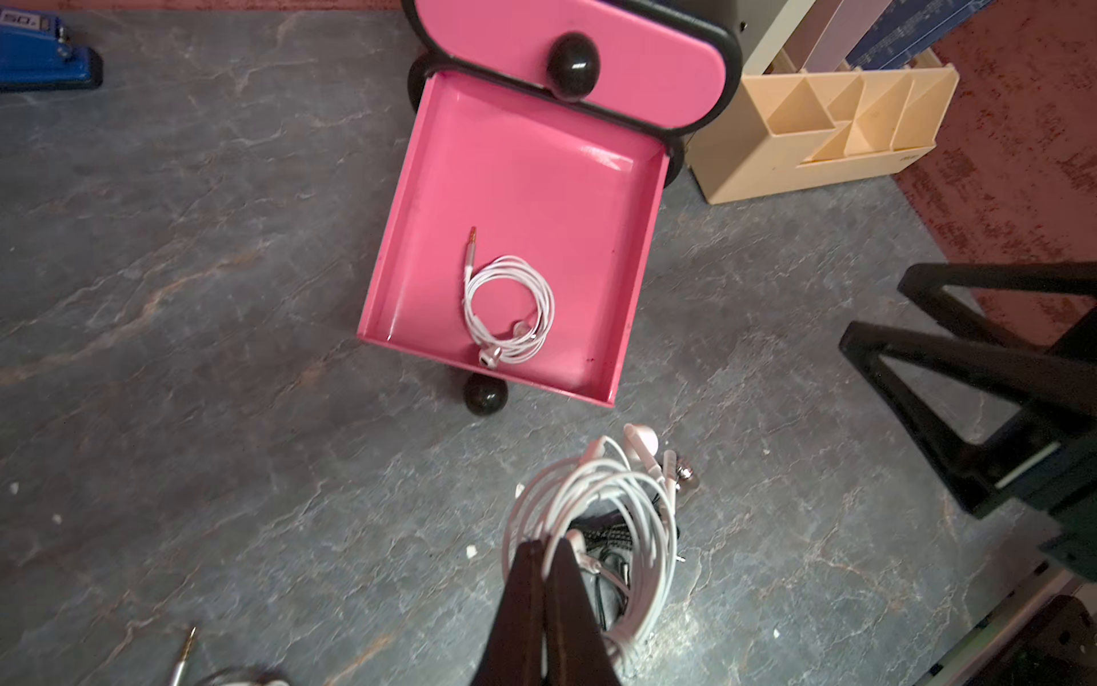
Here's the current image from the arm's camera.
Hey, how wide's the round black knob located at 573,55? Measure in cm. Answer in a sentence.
I'd estimate 2.8 centimeters.

